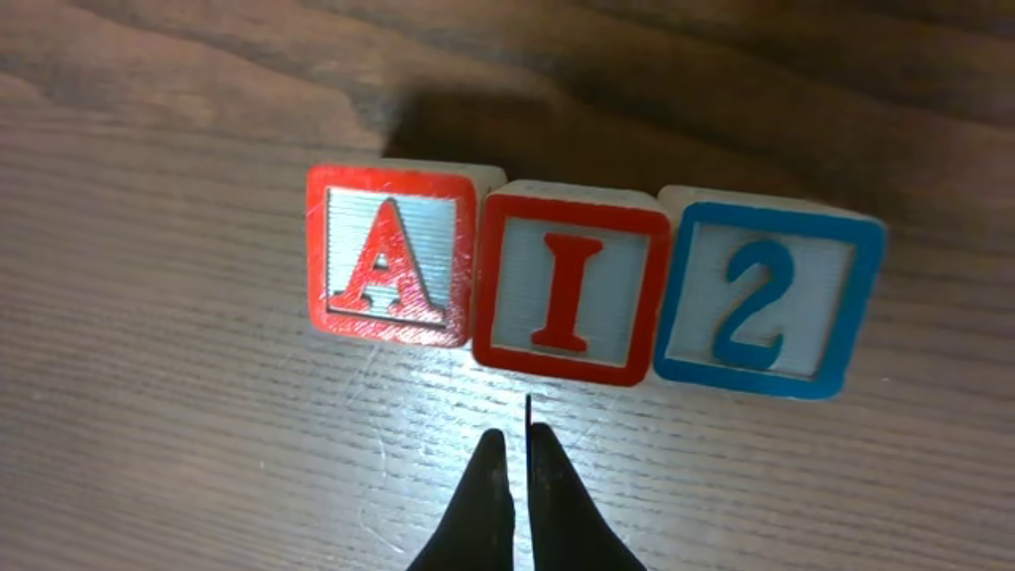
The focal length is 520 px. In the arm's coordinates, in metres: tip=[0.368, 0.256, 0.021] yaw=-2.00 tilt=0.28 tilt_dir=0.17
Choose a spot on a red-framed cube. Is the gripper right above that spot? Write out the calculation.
Red-framed cube: pixel (576, 240)
Going straight down, the gripper lands at: (522, 405)
Error right in the image ≈ 0.013 m
Error up in the image ≈ 0.043 m
Image right, in the arm's axes = (cos(yaw), sin(yaw)) = (cos(-2.00), sin(-2.00)) = (-0.416, -0.909)
Image up, in the arm's axes = (-sin(yaw), cos(yaw)) = (0.909, -0.416)
Move = error right × image right + error up × image up = 0.013 × (-0.416, -0.909) + 0.043 × (0.909, -0.416) = (0.034, -0.030) m
Target = tip + move = (0.368, 0.256) + (0.034, -0.030) = (0.402, 0.226) m
Length of the move = √(0.034² + (-0.030)²) = 0.045 m
Lined up (within 0.02 m)? 0.045 ≥ 0.02, so no
